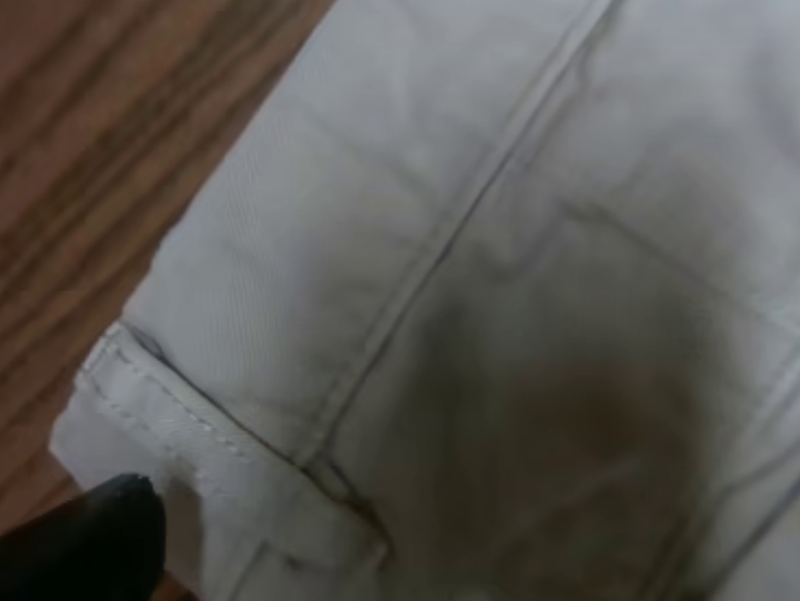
Straight-line range from the fingertips to the beige shorts near (527, 396): 1.4 in.
